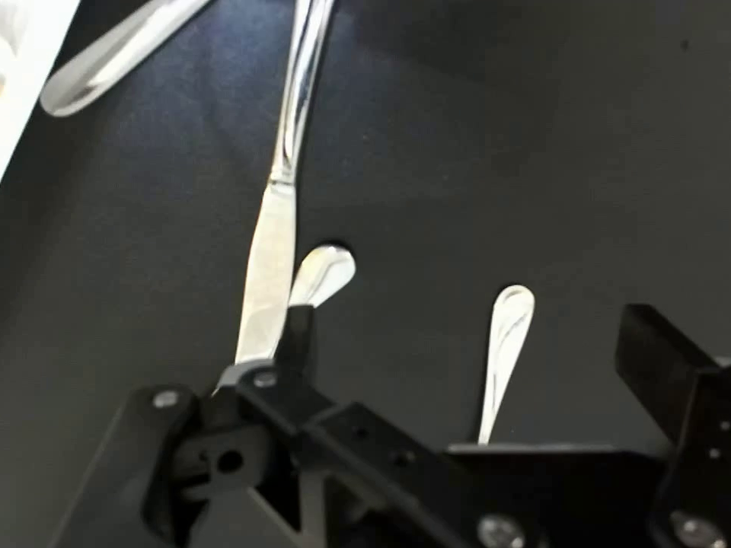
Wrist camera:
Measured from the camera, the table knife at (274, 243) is 0.229m away.
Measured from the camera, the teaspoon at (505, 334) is 0.250m away.
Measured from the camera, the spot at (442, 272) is 0.237m away.
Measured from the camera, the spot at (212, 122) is 0.208m away.
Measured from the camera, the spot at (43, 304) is 0.245m away.
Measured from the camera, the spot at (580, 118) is 0.207m away.
